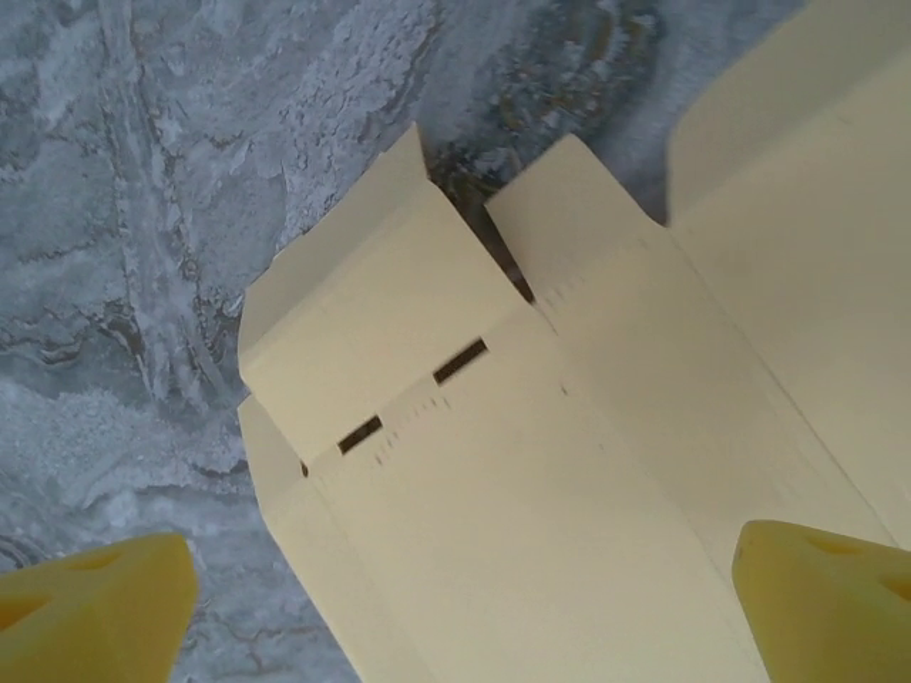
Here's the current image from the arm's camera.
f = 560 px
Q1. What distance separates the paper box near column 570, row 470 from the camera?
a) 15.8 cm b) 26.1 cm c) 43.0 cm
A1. a

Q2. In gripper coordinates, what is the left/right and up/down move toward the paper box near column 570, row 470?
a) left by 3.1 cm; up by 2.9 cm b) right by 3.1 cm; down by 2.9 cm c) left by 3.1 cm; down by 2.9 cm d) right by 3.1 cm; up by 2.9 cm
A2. b

